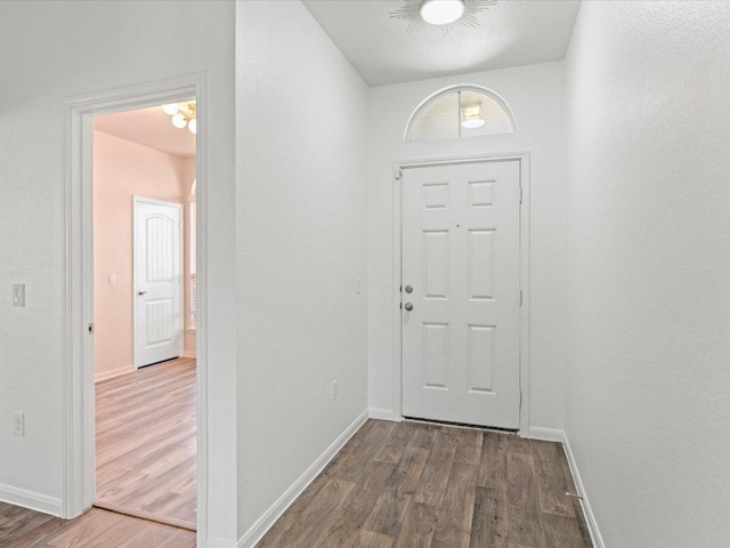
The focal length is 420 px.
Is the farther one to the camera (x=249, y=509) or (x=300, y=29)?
(x=300, y=29)

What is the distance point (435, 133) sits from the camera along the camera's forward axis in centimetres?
338

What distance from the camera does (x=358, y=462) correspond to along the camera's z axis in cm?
270

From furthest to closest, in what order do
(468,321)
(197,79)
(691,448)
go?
(468,321) → (197,79) → (691,448)

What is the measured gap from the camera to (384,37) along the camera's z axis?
8.98ft

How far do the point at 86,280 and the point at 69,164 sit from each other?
571mm

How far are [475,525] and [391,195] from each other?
2338mm

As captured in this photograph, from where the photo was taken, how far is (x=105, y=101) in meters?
2.02

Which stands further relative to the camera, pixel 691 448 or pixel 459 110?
pixel 459 110

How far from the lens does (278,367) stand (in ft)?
7.04

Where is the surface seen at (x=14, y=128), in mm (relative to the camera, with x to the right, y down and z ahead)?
(-1835, -761, 2223)

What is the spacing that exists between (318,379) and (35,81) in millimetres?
2193

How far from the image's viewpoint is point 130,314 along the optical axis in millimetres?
5082

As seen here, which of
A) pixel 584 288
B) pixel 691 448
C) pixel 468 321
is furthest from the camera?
pixel 468 321

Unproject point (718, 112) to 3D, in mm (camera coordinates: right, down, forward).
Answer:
(685, -313, 824)

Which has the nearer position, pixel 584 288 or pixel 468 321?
pixel 584 288

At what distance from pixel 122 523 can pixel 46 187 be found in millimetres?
1693

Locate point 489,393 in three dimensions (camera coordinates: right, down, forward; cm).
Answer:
(95, 91, 324)

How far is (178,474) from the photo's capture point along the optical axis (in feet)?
8.30

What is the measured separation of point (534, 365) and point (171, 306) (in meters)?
4.61

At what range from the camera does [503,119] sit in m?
3.22

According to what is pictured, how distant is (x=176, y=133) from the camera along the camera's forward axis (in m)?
4.72

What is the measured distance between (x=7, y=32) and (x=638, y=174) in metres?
3.03
